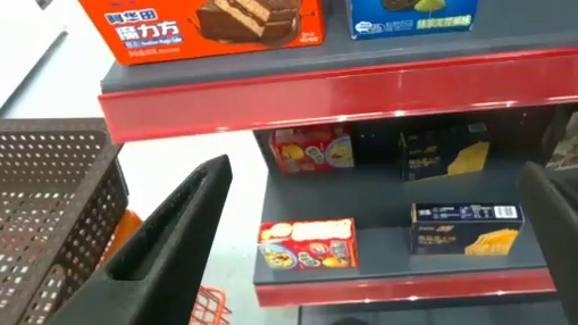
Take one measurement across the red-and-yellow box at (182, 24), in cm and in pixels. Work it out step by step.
Physical size ≈ 16.8 cm
Edges: (94, 24), (323, 24)
Apparent size = 323 - 94 = 229 px
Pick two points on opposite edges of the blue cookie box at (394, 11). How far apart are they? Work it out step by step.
Physical size ≈ 9.1 cm
Edges: (349, 11), (475, 11)
Apparent size = 475 - 349 = 126 px
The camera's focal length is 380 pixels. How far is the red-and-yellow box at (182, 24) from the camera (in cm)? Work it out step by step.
Depth = focal length × physical size / apparent size = 380 × 16.8 / 229 = 27.9 cm
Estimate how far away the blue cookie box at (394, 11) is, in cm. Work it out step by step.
Depth = focal length × physical size / apparent size = 380 × 9.1 / 126 = 27.4 cm
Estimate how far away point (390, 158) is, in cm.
75.5
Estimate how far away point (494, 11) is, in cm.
29.5
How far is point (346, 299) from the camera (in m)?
0.649
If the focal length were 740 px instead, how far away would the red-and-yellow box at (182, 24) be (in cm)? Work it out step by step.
Depth = focal length × physical size / apparent size = 740 × 16.8 / 229 = 54.3 cm
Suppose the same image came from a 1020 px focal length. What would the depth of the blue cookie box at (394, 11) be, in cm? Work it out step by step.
Depth = focal length × physical size / apparent size = 1020 × 9.1 / 126 = 73.7 cm
